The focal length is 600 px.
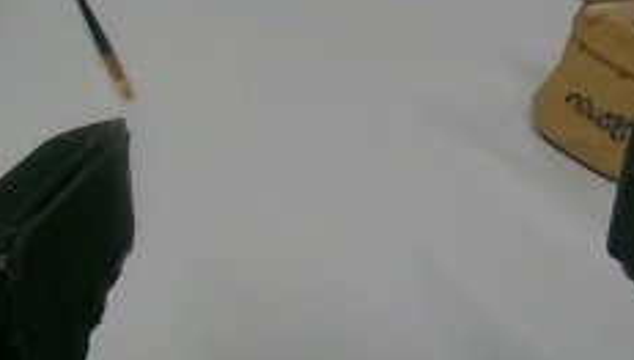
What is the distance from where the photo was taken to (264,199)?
280 millimetres

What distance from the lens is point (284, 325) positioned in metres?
0.232

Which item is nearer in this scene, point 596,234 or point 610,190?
point 596,234

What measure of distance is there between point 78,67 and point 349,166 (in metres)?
0.188

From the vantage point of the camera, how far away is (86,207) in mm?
79

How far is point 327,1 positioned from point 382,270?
24.7cm

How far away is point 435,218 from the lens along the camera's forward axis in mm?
272

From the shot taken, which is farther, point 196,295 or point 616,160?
point 616,160

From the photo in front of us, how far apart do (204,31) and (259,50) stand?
4.7cm

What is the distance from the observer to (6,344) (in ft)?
0.220

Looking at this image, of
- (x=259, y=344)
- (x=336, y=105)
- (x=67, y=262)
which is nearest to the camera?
(x=67, y=262)

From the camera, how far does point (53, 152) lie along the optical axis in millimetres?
82

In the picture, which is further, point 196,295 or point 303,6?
point 303,6

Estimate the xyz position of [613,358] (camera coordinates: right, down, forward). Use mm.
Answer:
(107, 64, 222)

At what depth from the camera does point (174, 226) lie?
26.7 cm

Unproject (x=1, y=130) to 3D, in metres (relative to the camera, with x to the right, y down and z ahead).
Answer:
(-0.169, -0.027, 0.316)

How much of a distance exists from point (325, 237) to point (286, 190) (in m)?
0.034

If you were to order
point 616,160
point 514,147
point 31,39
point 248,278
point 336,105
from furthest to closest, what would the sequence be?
1. point 31,39
2. point 336,105
3. point 514,147
4. point 616,160
5. point 248,278

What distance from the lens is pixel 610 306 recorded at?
239mm

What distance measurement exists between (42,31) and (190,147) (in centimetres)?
17.2

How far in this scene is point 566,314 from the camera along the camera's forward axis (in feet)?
0.774

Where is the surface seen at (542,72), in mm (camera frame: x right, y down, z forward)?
(138, -66, 362)

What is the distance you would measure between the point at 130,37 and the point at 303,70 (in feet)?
0.402
